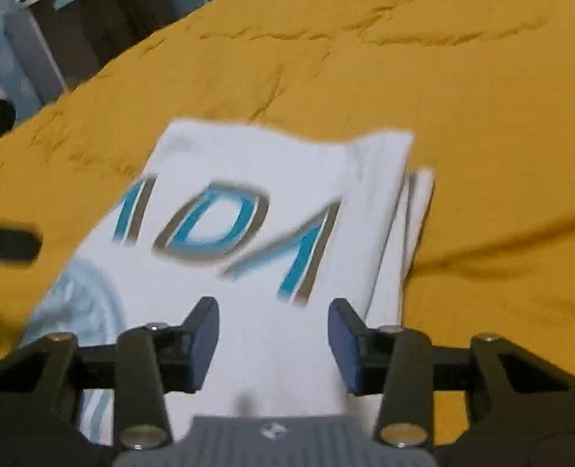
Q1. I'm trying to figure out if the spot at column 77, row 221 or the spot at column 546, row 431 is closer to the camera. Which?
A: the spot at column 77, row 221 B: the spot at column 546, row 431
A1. B

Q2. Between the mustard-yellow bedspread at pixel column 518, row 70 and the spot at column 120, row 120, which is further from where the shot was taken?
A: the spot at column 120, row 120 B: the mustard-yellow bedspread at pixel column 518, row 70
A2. A

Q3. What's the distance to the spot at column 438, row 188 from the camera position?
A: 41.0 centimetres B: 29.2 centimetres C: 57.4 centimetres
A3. B

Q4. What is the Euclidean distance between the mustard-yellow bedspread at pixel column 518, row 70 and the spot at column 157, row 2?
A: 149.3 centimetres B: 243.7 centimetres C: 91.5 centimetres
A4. B

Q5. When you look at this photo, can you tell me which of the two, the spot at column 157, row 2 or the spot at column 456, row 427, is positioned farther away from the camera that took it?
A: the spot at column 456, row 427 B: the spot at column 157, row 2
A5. B

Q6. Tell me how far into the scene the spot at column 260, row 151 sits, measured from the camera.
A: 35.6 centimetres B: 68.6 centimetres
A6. A

